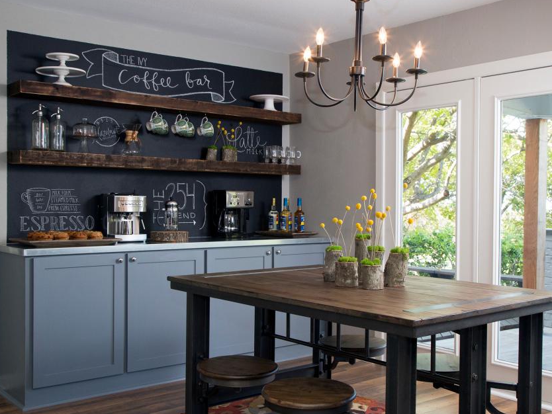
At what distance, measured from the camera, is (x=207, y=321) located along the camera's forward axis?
3.16 meters

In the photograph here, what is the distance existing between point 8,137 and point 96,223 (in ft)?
2.79

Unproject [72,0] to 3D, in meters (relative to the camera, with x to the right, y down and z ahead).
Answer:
(-1.33, -1.35, 4.13)

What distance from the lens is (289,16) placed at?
4503 mm

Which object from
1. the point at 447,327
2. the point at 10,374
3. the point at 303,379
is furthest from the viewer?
the point at 10,374

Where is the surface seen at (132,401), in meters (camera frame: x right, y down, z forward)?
(-0.89, 1.21, 3.91)

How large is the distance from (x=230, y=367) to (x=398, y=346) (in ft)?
3.26

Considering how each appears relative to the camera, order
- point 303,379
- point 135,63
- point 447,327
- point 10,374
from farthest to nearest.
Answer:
point 135,63, point 10,374, point 303,379, point 447,327

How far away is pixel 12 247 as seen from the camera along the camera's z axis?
3.84 m

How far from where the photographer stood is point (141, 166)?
4572mm

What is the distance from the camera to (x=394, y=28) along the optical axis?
188 inches

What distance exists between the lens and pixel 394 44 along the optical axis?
4788 millimetres

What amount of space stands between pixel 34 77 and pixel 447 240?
306cm

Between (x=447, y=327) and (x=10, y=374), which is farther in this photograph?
(x=10, y=374)

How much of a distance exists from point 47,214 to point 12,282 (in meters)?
0.63

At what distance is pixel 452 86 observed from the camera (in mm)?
4410

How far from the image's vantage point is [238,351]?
463 centimetres

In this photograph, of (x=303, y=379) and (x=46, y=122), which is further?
(x=46, y=122)

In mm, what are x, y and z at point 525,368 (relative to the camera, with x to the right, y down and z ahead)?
(1061, 687, 2722)

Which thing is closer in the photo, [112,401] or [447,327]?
[447,327]

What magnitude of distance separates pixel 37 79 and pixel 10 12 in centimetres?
45

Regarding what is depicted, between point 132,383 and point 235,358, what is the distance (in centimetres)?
135

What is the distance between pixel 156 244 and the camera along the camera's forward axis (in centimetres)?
421
